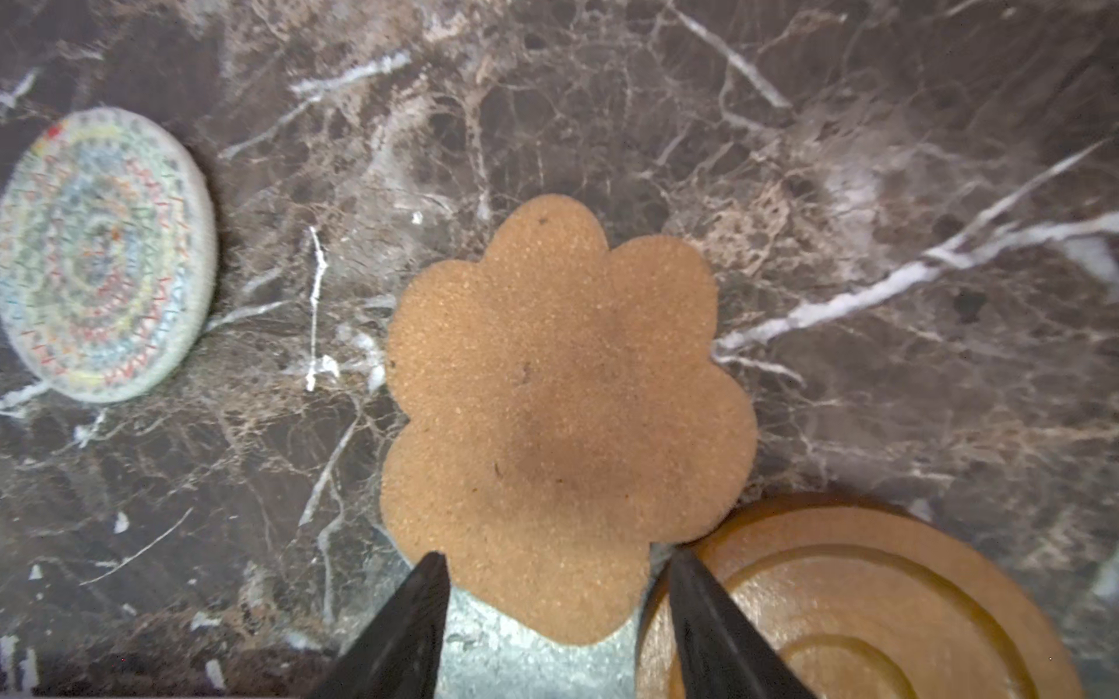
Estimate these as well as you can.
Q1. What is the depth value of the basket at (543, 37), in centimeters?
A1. not visible

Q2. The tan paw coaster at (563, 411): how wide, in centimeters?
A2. 11.7

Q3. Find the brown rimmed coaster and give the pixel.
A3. (848, 604)

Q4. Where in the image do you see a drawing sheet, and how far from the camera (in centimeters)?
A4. drawing sheet not visible

